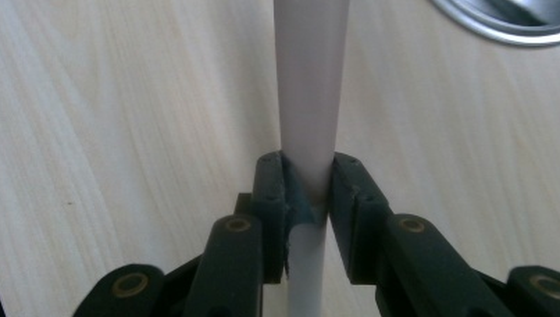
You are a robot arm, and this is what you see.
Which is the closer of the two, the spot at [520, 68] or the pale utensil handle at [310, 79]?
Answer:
The pale utensil handle at [310, 79].
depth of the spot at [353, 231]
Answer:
~0.076 m.
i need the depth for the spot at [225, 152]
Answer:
~0.140 m.
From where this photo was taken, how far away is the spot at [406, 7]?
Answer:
~0.152 m.
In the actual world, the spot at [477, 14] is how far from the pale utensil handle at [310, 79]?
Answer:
~0.130 m.
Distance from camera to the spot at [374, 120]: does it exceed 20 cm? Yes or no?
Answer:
No.
